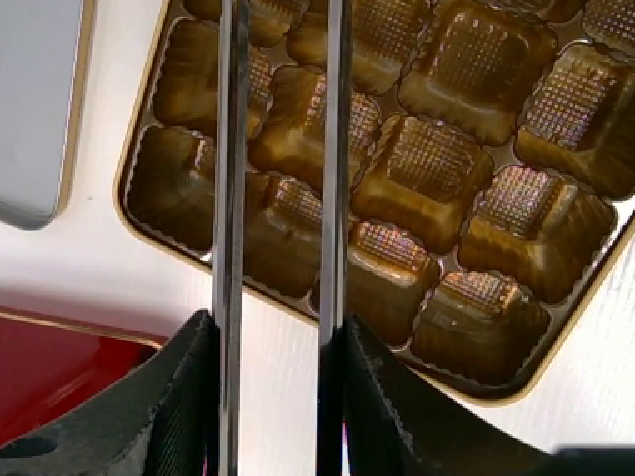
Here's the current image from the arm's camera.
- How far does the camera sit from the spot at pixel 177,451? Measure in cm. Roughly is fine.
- Approx. 9 cm
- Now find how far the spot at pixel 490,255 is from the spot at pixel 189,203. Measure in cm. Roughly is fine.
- Approx. 13 cm
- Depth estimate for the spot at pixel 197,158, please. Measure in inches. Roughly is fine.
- Approx. 11 in
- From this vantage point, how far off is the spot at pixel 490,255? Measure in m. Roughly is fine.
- Approx. 0.25 m
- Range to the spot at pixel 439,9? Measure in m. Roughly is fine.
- Approx. 0.25 m
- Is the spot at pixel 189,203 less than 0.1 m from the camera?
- No
